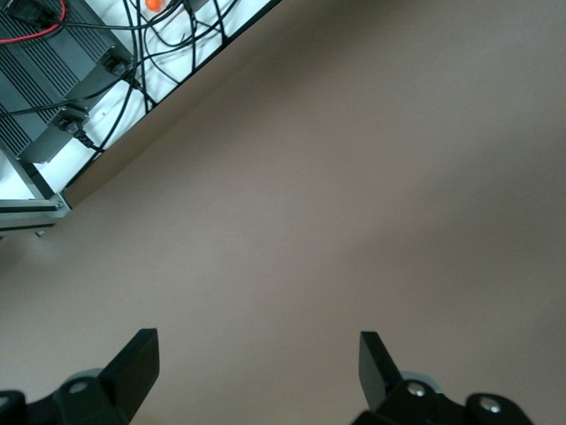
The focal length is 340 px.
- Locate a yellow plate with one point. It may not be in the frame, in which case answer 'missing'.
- missing
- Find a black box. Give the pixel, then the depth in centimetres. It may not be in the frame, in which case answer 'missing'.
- column 63, row 71, 50.5 centimetres
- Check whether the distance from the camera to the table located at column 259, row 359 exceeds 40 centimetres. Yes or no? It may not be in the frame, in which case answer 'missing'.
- yes
